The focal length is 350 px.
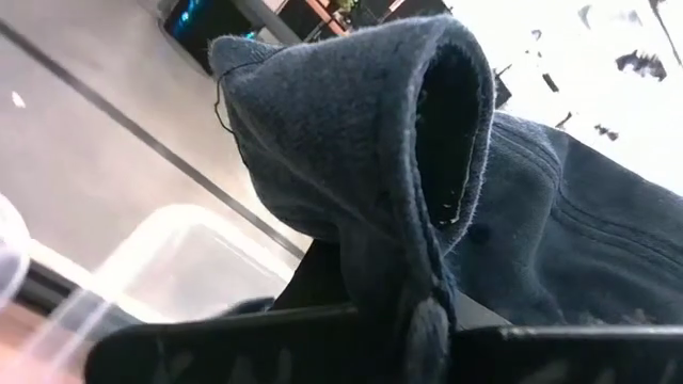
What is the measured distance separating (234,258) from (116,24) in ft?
7.953

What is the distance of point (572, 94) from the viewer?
2913 millimetres

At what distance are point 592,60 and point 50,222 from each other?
3.600 metres

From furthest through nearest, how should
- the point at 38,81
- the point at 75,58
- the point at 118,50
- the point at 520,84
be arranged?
the point at 520,84, the point at 118,50, the point at 75,58, the point at 38,81

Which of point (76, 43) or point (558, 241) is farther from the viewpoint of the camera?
point (76, 43)

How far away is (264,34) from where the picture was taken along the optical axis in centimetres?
254.4

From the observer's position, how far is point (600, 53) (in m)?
2.744

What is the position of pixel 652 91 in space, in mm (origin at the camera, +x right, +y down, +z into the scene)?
(2506, -842, 2776)

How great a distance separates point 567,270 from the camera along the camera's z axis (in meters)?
0.146

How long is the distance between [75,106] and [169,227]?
165.6 cm

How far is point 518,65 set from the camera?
2.909 metres

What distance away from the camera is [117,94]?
1.643 metres

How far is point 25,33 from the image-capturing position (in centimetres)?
147.5

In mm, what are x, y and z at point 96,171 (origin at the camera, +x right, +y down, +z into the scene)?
(-942, -90, 1303)

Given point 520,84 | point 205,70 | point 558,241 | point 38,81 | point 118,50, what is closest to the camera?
point 558,241

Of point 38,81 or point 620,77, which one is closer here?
point 38,81

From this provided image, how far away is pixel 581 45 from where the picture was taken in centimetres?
275.4

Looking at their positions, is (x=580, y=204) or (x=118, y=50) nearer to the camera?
(x=580, y=204)

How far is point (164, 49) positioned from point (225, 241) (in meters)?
2.480

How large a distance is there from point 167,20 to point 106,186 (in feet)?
5.242

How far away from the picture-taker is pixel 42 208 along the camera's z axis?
3.529 ft

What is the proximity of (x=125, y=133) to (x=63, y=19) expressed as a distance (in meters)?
0.750

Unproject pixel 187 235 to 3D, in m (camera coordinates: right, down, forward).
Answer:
(-0.088, 0.023, 0.194)
